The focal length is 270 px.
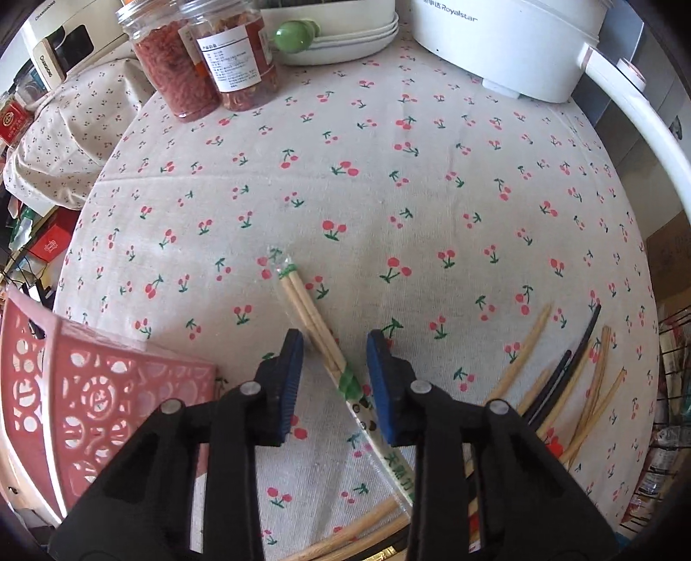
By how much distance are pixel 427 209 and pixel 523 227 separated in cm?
6.8

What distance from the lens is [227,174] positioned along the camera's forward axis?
16.9 centimetres

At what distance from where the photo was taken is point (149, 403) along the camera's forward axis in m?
0.072

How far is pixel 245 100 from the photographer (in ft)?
0.605

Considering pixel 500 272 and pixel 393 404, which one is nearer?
pixel 393 404

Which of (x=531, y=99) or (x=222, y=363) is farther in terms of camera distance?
(x=531, y=99)

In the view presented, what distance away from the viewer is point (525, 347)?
4.47 inches

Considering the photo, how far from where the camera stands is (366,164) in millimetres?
161

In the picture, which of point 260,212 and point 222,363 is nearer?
point 222,363

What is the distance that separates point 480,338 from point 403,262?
0.058 metres

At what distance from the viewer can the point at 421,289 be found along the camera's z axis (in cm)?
13.2

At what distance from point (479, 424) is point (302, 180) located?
6.18 inches

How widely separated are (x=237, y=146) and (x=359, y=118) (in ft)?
0.311

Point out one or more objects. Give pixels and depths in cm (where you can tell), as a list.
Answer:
- pink openwork basket [99, 396]
- cherry-print tablecloth [388, 181]: 15.6 cm

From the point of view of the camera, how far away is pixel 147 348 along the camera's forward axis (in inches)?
5.17

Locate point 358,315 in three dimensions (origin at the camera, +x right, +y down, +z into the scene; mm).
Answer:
(12, 22, 131)

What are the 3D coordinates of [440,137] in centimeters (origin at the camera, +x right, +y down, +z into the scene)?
(7.8, -9.7, 16.6)

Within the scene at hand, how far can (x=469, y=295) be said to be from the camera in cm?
12.8
